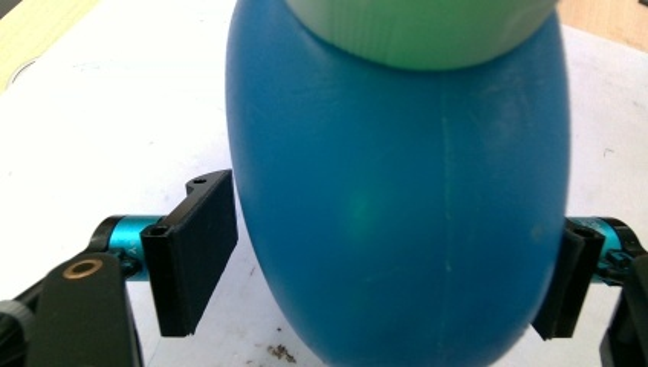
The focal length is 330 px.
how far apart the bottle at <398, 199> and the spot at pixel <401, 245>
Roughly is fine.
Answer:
~9 millimetres
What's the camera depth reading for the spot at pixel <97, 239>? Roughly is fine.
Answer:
~78 millimetres
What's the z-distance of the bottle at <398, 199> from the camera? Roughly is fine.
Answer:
~61 millimetres
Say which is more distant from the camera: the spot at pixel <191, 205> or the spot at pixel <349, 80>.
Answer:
the spot at pixel <191, 205>
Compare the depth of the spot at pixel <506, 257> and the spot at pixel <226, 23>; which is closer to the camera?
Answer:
the spot at pixel <506, 257>
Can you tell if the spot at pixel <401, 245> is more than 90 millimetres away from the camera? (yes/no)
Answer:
no
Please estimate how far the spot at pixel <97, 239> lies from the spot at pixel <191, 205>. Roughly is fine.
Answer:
~23 millimetres
